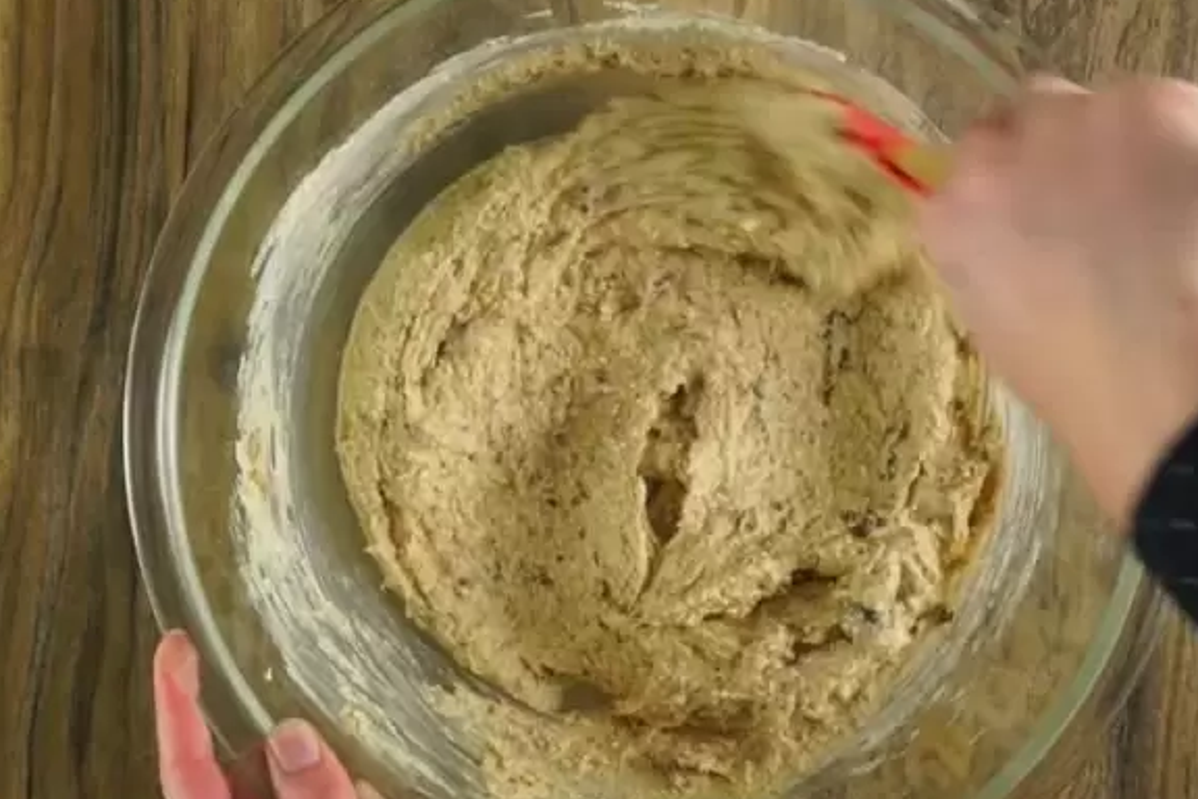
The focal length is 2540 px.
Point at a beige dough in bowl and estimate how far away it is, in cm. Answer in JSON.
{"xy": [668, 446], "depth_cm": 70.9}
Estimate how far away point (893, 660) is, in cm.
69.4
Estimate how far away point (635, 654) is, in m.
0.71
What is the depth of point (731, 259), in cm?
71.0
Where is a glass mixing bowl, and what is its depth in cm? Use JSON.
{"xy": [300, 531], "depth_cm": 69.6}
